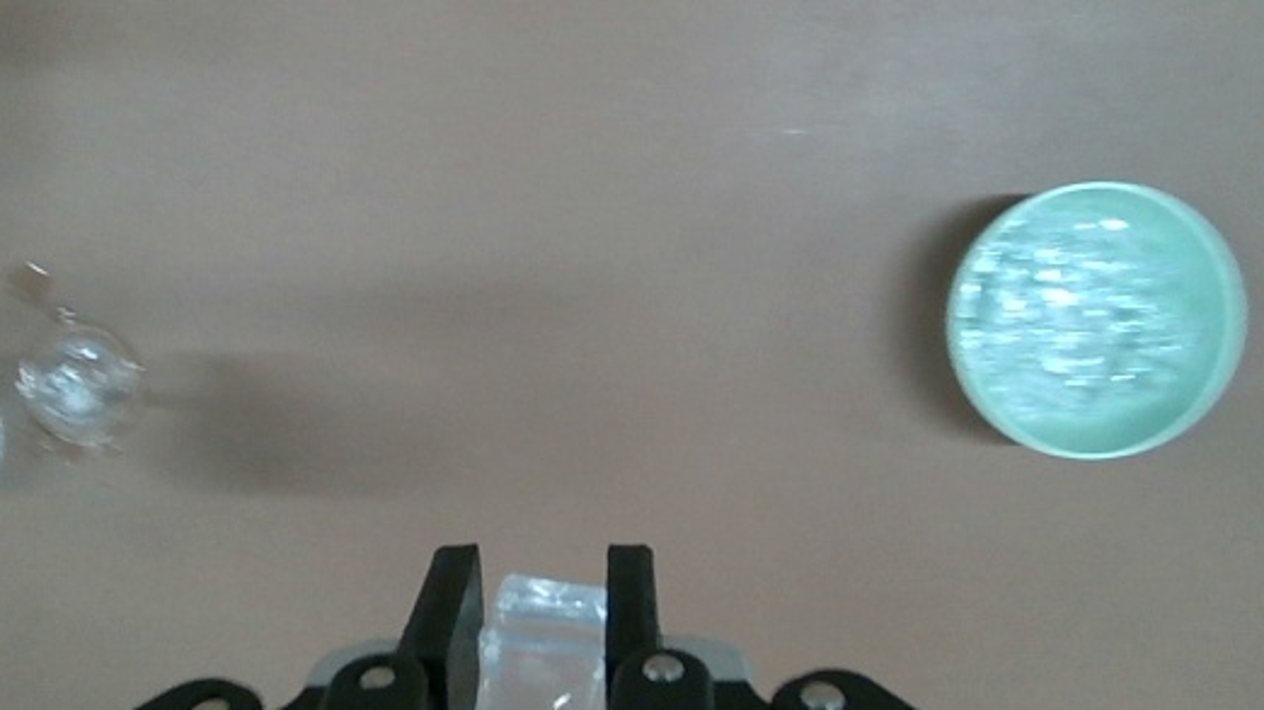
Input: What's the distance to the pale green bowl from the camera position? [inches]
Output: 19 inches
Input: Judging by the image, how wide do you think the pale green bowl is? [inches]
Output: 5 inches
